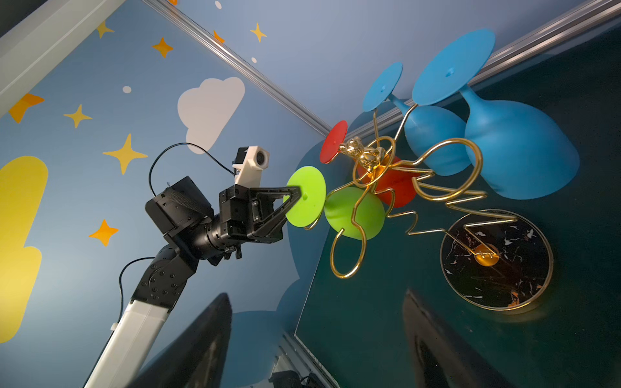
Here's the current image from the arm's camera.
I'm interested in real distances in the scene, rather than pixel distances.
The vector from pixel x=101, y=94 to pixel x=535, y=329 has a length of 41.5in.
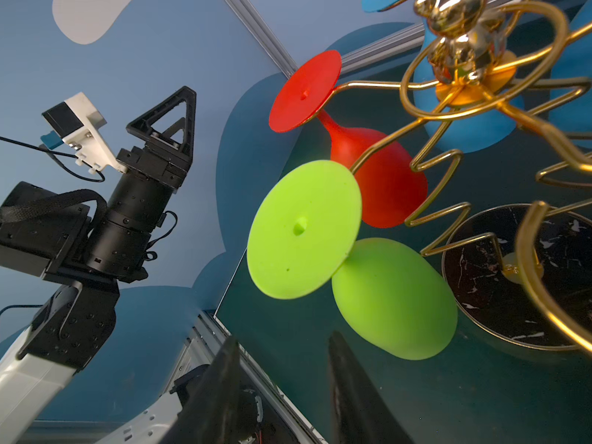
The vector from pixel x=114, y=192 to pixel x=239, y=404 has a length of 14.2in.
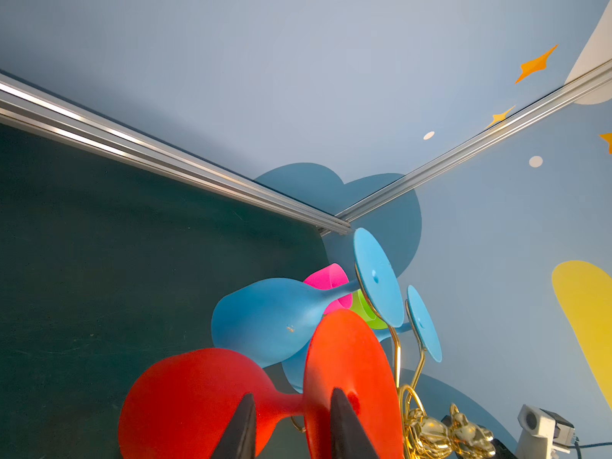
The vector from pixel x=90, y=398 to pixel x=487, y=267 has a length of 32.9in.
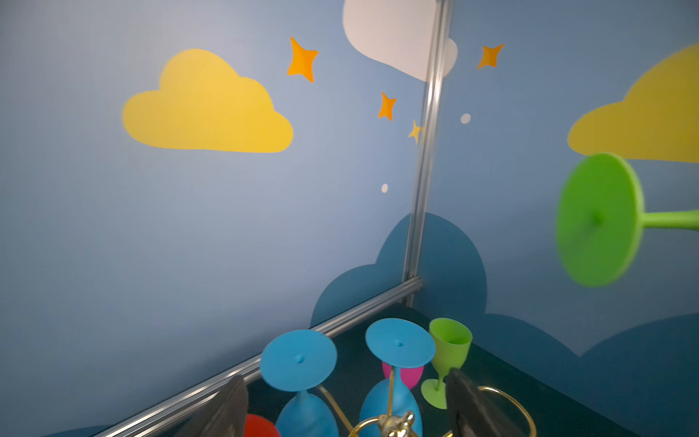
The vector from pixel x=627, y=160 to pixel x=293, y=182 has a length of 25.8in.
